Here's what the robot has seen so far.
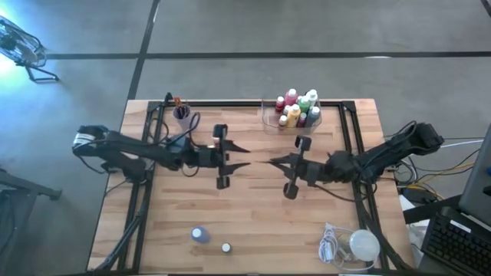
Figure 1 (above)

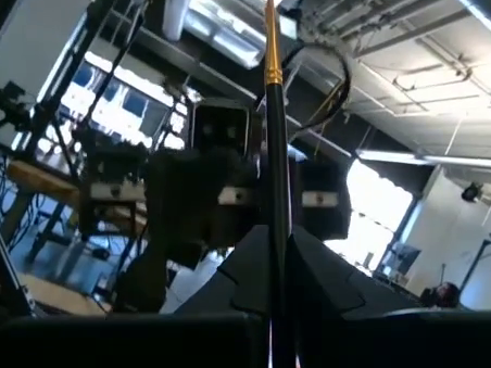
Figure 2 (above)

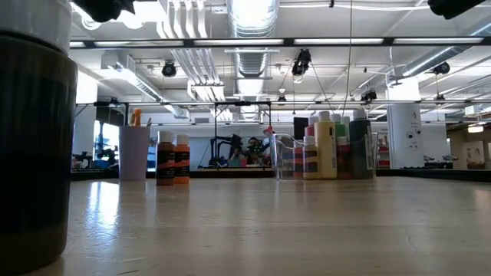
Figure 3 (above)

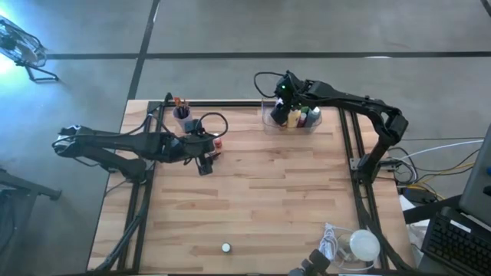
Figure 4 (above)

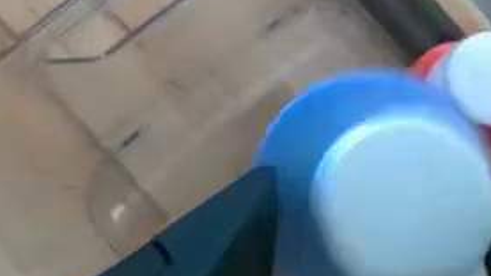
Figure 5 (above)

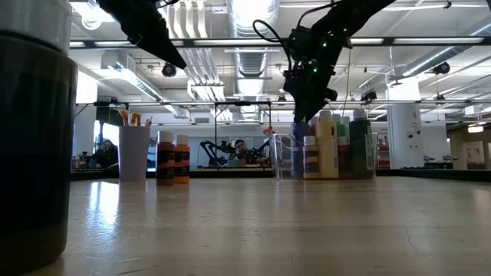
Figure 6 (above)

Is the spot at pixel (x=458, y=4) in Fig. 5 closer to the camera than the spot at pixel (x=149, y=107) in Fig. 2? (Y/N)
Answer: Y.
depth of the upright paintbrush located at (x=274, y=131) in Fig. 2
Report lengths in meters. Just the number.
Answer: 0.11
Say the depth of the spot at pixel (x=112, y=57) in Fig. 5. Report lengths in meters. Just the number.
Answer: 0.25
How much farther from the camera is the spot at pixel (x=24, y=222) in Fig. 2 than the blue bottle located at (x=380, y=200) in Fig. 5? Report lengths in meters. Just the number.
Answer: 1.39
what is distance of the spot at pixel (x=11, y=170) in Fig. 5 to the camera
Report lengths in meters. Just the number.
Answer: 0.25
